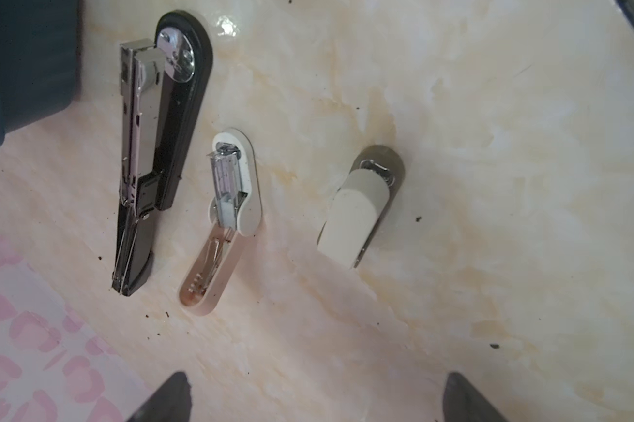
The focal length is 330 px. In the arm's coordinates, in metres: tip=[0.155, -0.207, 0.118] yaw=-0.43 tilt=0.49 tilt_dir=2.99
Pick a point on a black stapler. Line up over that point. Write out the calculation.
Black stapler: at (184, 116)
Spot straight below the gripper: (404, 194)
Offset right in the image ≈ -0.145 m
Offset up in the image ≈ 0.021 m
Image right, in the arm's axes = (cos(yaw), sin(yaw)) = (cos(-0.43), sin(-0.43)) = (0.909, -0.417)
Image up, in the arm's axes = (-sin(yaw), cos(yaw)) = (0.417, 0.909)
Move = offset right * image right + offset up * image up = -0.145 * (0.909, -0.417) + 0.021 * (0.417, 0.909) = (-0.123, 0.080) m
Goal = tip + move = (0.155, -0.207) + (-0.123, 0.080) = (0.032, -0.127) m
Distance to move = sqrt((-0.123)^2 + 0.080^2) = 0.147 m
Lined up before the move (within 0.02 m)? 0.147 >= 0.02, so no
